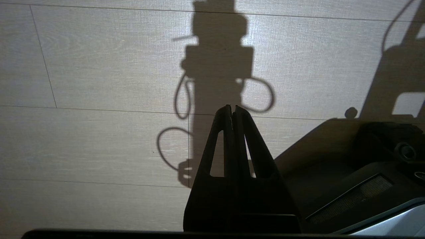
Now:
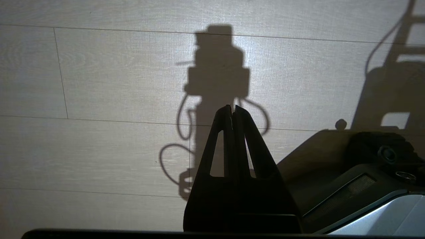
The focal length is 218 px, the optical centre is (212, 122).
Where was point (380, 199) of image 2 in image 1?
[398, 207]
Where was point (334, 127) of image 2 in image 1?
[343, 116]
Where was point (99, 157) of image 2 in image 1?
[93, 148]
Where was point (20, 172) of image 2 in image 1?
[12, 162]
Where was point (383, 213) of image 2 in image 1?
[400, 222]
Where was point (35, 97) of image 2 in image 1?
[18, 85]
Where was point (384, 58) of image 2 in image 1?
[406, 39]
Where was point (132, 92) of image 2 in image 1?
[125, 79]
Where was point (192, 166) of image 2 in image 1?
[191, 156]
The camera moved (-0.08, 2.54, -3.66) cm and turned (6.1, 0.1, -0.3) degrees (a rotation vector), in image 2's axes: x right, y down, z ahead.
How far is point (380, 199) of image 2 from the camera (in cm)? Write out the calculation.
In image 1: (398, 207)
Lens distortion: small
With the camera's turn undone = (398, 207) rotated by (-6.1, -0.1, 0.3) degrees = (406, 236)
Shift in y = 236 − 199 = 37 px
Pixels from centre = 236 − 122 = 114 px
Depth = (focal length × move down − pixels from centre × move ahead) ÷ shift = (218 × 2.54 − 114 × (-3.66)) ÷ 37 = (553.72 − (-417.24)) ÷ 37 = 970.96 ÷ 37 = 26.2 cm
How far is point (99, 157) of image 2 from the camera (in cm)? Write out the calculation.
In image 1: (93, 148)
Lens distortion: small
With the camera's turn undone = (93, 148) rotated by (-6.1, -0.1, 0.3) degrees = (90, 171)
Shift in y = 171 − 157 = 14 px
Pixels from centre = 171 − 122 = 49 px
Depth = (focal length × move down − pixels from centre × move ahead) ÷ shift = (218 × 2.54 − 49 × (-3.66)) ÷ 14 = (553.72 − (-179.34)) ÷ 14 = 733.06 ÷ 14 = 52.4 cm
